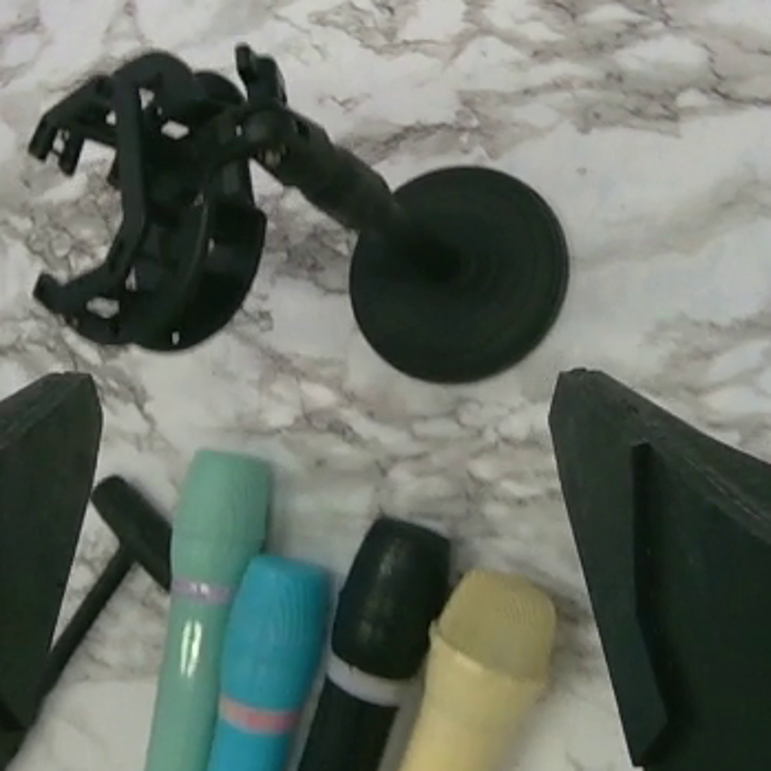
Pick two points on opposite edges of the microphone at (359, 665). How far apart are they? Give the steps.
Physical size ≈ 3.5 cm
Edges: (331, 656), (410, 684)
Size in pixels = √((410 - 331)² + (684 - 656)²) = 84 px
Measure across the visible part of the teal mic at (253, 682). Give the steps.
Physical size ≈ 3.9 cm
Edges: (222, 677), (309, 691)
Size in pixels = √((309 - 222)² + (691 - 677)²) = 88 px
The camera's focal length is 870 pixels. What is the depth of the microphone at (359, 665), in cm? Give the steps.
Depth = focal length · physical size / size in pixels = 870 · 3.5 / 84 = 36.2 cm
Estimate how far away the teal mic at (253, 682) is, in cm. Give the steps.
Depth = focal length · physical size / size in pixels = 870 · 3.9 / 88 = 38.6 cm
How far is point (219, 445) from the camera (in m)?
0.47
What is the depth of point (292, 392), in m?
0.46
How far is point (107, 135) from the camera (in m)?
0.31
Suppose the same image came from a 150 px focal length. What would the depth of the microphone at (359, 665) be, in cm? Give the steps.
Depth = focal length · physical size / size in pixels = 150 · 3.5 / 84 = 6.2 cm
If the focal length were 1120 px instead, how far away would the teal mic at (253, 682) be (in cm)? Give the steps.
Depth = focal length · physical size / size in pixels = 1120 · 3.9 / 88 = 49.6 cm
